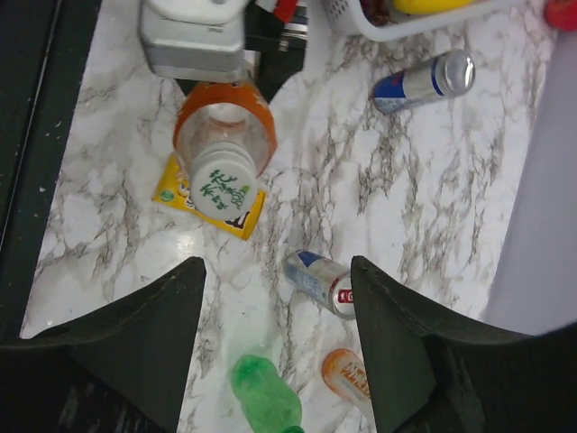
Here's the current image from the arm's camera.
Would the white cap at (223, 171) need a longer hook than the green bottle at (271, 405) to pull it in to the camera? no
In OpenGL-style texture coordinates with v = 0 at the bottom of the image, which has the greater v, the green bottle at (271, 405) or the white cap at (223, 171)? the white cap
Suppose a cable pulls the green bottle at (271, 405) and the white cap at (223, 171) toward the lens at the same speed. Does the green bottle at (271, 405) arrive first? no
